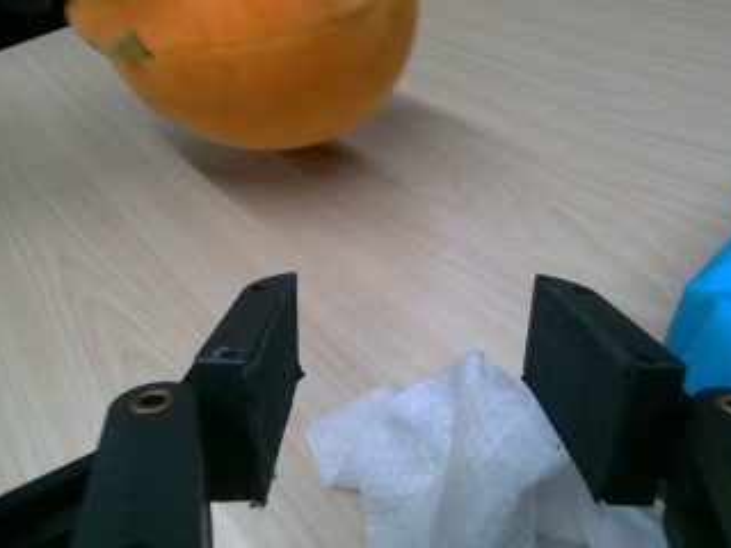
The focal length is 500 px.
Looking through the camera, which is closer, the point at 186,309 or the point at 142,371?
the point at 142,371

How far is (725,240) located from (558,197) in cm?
7.2

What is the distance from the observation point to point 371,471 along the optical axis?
0.15 meters

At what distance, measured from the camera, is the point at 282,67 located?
20.4 cm

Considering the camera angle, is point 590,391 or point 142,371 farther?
point 142,371

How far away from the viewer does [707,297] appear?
12.9 centimetres

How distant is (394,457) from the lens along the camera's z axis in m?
0.15

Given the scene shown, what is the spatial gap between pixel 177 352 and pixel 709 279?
0.19m

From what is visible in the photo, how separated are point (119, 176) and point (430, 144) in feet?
0.62

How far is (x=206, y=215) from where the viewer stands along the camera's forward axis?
26.5cm

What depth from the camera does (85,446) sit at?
180 mm

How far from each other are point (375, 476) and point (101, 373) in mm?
123

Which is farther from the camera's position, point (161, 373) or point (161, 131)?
point (161, 131)

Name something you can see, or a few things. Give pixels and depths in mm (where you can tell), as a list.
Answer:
- tissue [453,450]
- toy [259,62]: 202 mm

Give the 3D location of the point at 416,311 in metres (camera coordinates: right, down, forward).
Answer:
(0.021, 0.016, 0.205)

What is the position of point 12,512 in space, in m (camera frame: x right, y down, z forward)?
(-0.043, 0.029, 0.060)

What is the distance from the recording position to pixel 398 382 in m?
0.18

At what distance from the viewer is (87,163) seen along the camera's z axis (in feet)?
1.04
